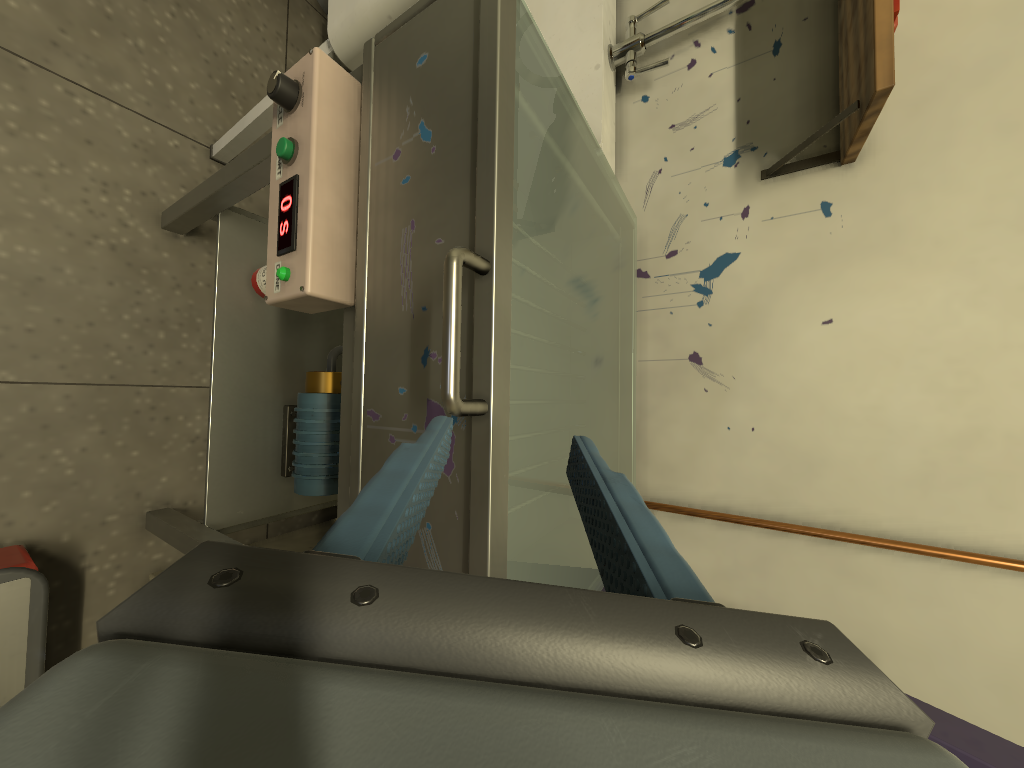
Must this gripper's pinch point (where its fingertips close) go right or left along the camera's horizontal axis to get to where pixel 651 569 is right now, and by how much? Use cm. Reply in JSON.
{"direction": "right", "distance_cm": 3.9}

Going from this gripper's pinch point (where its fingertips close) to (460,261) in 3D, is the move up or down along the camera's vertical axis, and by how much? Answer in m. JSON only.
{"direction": "up", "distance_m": 0.128}

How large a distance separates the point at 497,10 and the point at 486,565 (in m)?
0.475

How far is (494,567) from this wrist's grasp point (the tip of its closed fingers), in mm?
153

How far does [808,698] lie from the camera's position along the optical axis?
5.7cm

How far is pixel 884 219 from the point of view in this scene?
2.185ft

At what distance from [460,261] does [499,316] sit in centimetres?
5.8

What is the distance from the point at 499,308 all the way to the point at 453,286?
5.4 cm

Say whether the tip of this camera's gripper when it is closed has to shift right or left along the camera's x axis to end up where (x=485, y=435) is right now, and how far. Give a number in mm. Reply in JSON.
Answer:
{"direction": "left", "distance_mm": 21}

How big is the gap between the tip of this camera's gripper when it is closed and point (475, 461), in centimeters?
10.9

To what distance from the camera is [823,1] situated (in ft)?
2.378

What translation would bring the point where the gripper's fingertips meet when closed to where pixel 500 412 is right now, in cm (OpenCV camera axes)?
(-0.9, -1.1, 10.4)

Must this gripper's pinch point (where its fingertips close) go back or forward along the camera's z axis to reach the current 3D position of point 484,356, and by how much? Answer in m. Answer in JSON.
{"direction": "forward", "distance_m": 0.099}

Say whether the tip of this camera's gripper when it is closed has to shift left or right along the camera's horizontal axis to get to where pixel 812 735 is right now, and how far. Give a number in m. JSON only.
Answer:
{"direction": "right", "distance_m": 0.043}

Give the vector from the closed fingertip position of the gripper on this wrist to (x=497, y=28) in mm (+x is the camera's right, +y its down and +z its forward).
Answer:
(-12, -344, 106)

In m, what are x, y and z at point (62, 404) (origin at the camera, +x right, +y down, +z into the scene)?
(-0.878, 0.040, 0.701)

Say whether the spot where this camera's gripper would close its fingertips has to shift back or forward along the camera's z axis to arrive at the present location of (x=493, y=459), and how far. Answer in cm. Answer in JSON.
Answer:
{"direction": "forward", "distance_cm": 9.5}

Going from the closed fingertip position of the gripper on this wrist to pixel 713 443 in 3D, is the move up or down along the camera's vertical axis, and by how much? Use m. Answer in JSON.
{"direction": "down", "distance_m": 0.097}

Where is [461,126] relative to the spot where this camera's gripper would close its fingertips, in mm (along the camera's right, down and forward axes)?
(-47, -280, 136)

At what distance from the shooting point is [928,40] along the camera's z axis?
0.645 meters
